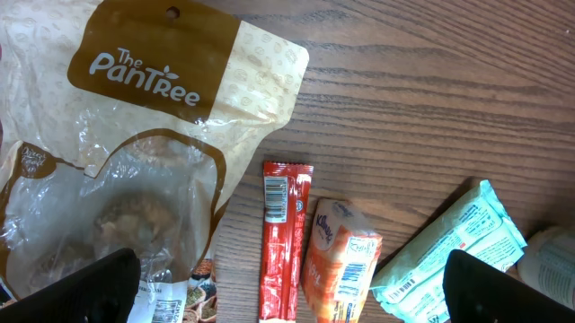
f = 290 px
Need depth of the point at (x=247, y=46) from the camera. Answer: About 16.2 cm
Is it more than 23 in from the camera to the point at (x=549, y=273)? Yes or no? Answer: No
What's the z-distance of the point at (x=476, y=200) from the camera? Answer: About 22.3 cm
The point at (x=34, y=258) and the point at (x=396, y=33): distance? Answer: About 26.4 cm
